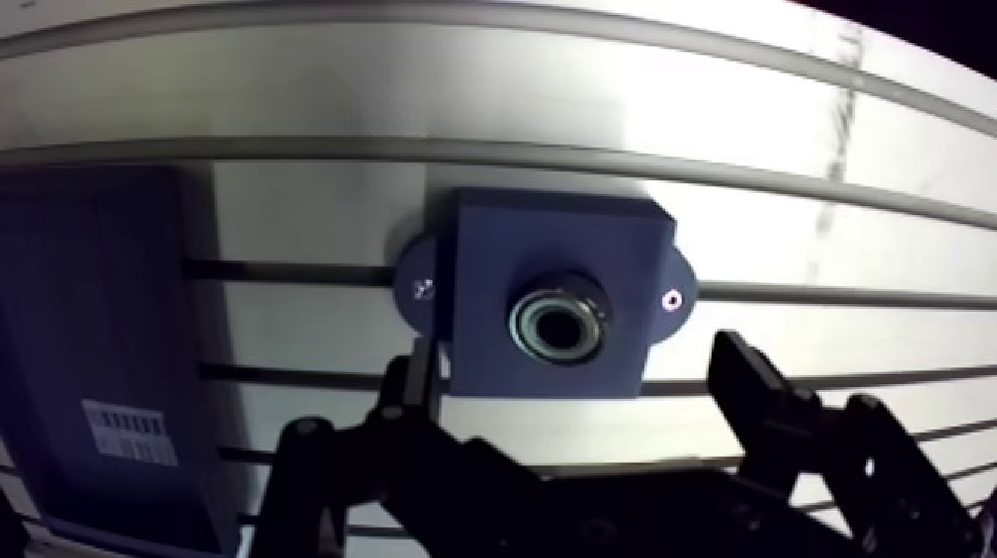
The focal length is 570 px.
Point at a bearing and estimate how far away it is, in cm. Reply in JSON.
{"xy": [560, 322], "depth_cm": 19.6}
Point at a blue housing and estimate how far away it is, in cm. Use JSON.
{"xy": [490, 253], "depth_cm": 18.9}
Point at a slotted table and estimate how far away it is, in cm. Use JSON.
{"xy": [592, 91], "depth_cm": 18.9}
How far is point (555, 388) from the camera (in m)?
0.213
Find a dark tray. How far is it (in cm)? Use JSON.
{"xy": [89, 297], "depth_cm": 20.8}
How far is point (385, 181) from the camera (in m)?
0.201
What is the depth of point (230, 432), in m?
0.249
